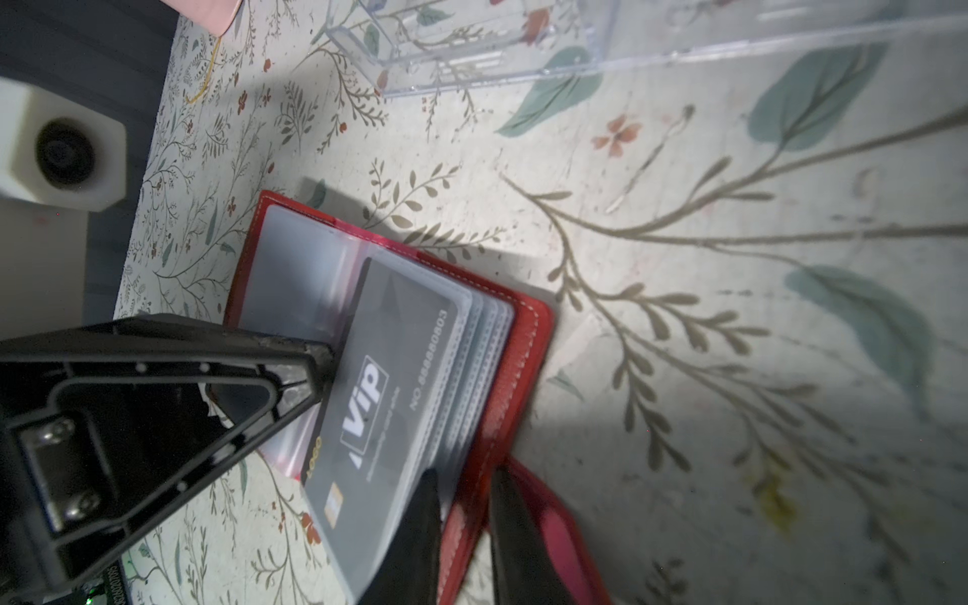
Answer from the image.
(1) Tell me which way, left or right, the TCP should go for the red card holder at <532, 326>.
Solution: The answer is right.
(2) Looking down the gripper's axis, how far ahead of the tips is the red card holder at <532, 326>?
Solution: I'd say 18 millimeters.
(3) Determine the vertical component, in the gripper camera image, of the red card holder at <532, 326>'s offset from the gripper's pointing line.
Solution: It's 39 millimeters up.
